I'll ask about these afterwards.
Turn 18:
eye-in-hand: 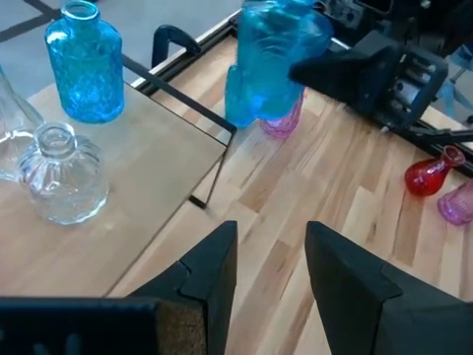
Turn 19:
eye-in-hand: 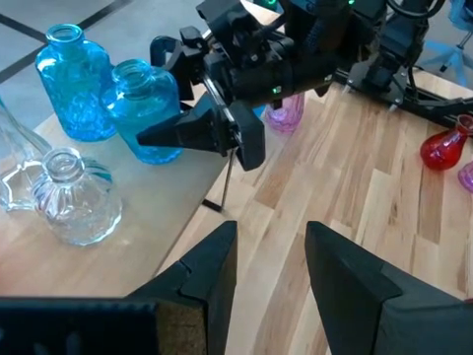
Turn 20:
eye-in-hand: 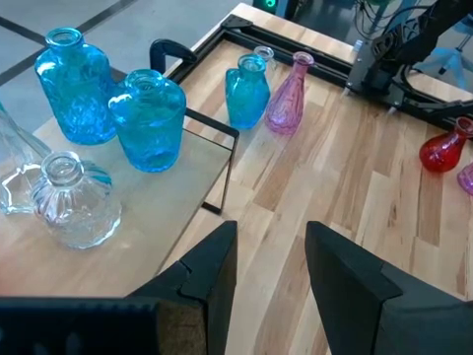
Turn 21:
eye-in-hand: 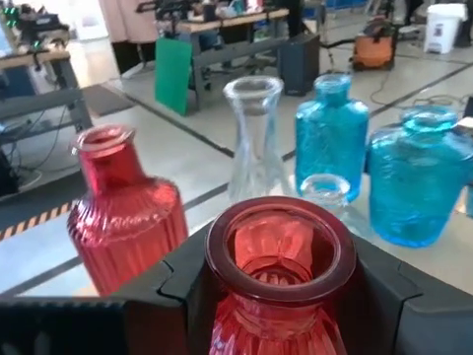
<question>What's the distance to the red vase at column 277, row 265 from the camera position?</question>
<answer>About 97mm from the camera.</answer>
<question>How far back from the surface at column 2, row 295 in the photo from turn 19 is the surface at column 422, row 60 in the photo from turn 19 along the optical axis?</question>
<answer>My estimate is 2100mm.</answer>
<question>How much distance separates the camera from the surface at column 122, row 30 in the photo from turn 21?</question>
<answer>Close to 4650mm.</answer>
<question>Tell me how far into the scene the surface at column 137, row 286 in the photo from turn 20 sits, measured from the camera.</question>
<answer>Depth: 270mm.</answer>
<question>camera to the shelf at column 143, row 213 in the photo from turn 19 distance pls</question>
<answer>Estimated at 307mm.</answer>
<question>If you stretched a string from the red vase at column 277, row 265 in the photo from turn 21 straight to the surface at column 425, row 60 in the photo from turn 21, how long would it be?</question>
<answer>Estimated: 5223mm.</answer>
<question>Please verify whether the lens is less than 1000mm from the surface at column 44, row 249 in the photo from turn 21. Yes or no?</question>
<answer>no</answer>
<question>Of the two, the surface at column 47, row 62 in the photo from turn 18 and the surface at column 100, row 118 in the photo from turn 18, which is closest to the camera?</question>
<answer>The surface at column 100, row 118 in the photo from turn 18 is in front.</answer>
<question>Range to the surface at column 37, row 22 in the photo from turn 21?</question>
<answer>Roughly 2713mm.</answer>
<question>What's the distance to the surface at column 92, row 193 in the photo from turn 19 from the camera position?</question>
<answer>Depth: 254mm.</answer>
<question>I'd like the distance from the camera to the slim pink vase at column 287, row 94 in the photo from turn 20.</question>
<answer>Estimated at 554mm.</answer>
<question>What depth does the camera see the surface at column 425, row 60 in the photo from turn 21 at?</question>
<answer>4314mm or so.</answer>
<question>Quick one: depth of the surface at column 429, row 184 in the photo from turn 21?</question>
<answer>It's roughly 205mm from the lens.</answer>
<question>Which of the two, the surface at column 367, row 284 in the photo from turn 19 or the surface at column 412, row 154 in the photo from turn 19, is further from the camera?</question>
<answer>I think the surface at column 412, row 154 in the photo from turn 19.</answer>
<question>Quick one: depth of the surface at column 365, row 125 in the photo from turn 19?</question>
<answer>Maybe 642mm.</answer>
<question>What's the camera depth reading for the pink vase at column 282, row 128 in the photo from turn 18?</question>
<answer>591mm, roughly.</answer>
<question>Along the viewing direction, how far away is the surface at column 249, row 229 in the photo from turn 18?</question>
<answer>The depth is 484mm.</answer>
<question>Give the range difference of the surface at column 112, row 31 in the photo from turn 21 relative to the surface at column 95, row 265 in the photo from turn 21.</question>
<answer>Looks like 4466mm.</answer>
